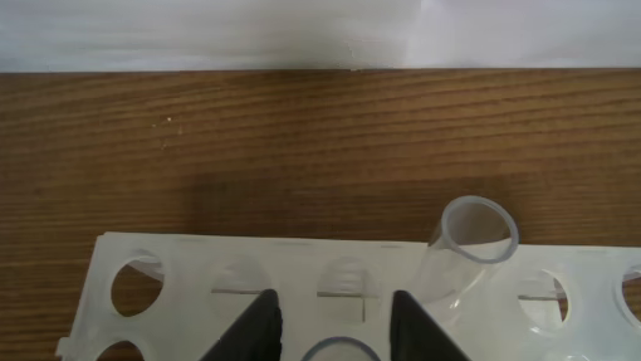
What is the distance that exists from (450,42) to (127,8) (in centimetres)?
19.0

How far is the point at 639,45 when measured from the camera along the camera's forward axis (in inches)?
9.87

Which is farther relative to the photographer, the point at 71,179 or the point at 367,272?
the point at 71,179

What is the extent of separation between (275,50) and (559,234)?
0.653 ft

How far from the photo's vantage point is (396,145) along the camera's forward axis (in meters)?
0.246

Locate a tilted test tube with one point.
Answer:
[465, 252]

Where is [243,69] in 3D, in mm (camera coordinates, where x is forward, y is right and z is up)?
(271, -51, 74)

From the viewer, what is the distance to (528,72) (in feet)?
0.881

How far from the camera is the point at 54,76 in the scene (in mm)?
271

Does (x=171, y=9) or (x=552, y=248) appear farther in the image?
(x=171, y=9)

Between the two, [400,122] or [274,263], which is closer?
[274,263]

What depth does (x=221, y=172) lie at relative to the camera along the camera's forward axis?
0.240 metres

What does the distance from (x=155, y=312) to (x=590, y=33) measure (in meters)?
0.277

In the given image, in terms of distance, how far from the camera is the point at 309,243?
0.420ft

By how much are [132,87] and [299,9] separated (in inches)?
4.86

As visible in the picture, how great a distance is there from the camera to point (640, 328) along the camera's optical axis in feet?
0.381

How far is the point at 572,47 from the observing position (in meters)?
0.252

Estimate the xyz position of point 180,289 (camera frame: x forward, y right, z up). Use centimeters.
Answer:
(12.3, -4.1, -3.2)
